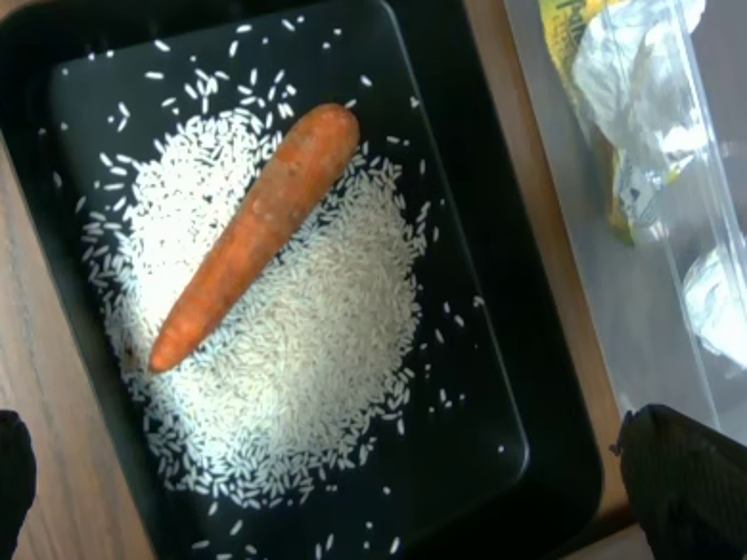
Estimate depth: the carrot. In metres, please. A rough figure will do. 0.25
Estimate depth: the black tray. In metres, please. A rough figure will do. 0.30
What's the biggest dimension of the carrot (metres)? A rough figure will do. 0.13
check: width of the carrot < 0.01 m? No.
